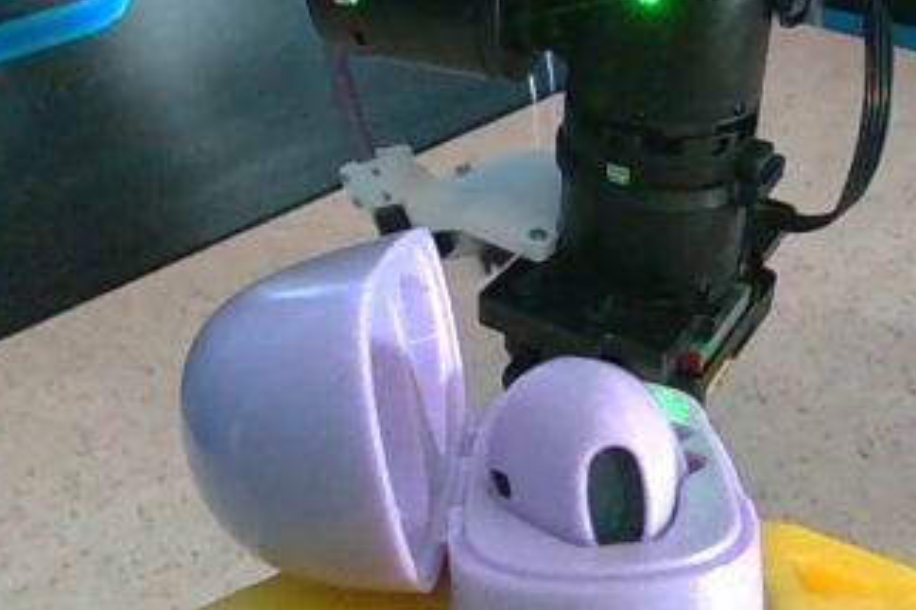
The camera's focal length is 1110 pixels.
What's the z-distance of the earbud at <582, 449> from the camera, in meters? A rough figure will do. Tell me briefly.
In camera coordinates, the earbud at <582, 449> has a depth of 0.07 meters.
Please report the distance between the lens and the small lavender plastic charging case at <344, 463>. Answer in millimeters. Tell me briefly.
The small lavender plastic charging case at <344, 463> appears at a camera distance of 62 millimeters.
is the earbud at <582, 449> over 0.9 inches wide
No
